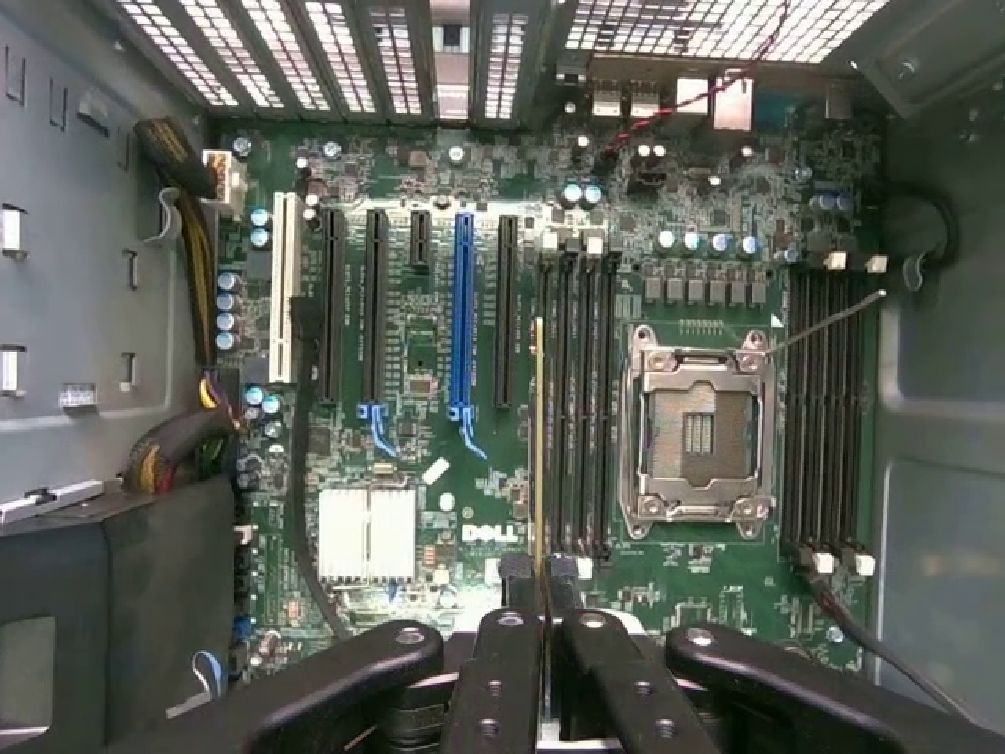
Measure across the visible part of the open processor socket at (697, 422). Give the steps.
Physical span ≈ 8.2 cm
Edge pixels: (696, 520), (698, 348)
Span in the image = √((698 − 696)² + (520 − 348)²) = 172 px
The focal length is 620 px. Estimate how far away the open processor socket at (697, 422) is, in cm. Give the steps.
Distance from the camera = focal length × physical span / span in the image = 620 × 8.2 / 172 = 29.6 cm
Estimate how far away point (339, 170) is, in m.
0.291
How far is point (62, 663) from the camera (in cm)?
16.5
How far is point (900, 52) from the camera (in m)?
0.234
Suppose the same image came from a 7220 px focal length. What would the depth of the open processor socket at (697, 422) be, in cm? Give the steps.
Distance from the camera = focal length × physical span / span in the image = 7220 × 8.2 / 172 = 344.2 cm
